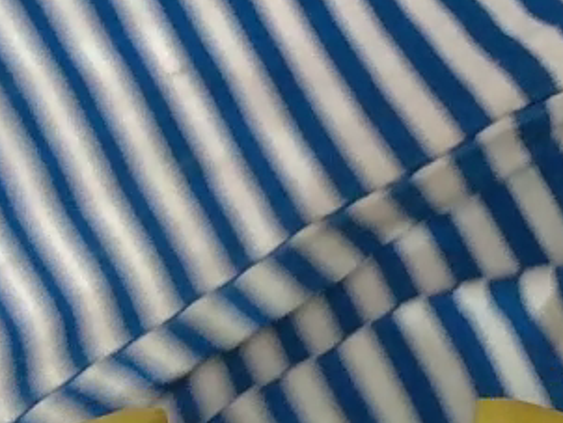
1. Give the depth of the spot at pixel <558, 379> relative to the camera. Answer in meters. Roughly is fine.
0.11
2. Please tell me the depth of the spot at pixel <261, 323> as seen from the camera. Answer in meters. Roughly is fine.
0.11
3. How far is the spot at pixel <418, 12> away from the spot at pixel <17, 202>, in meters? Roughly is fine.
0.07
